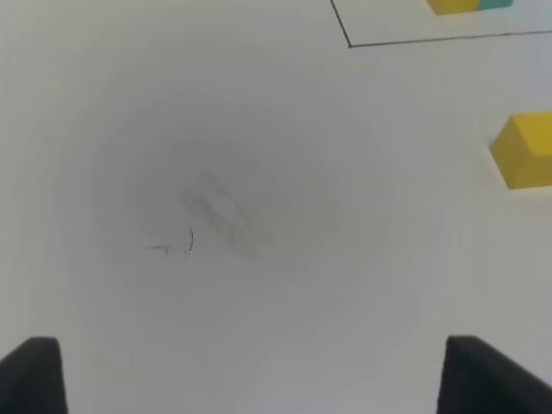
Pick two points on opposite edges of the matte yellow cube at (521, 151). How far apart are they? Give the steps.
Real span ≈ 5.2 cm
Endpoints: (521, 114), (521, 187)
Span in pixels = 187 - 114 = 73 px
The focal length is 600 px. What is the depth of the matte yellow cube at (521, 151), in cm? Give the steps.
Distance from the camera = focal length * real span / span in pixels = 600 * 5.2 / 73 = 42.7 cm
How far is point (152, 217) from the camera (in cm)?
40.7
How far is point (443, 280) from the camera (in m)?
0.392
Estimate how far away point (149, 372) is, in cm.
34.5
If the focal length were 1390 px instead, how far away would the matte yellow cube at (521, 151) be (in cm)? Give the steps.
Distance from the camera = focal length * real span / span in pixels = 1390 * 5.2 / 73 = 99.0 cm
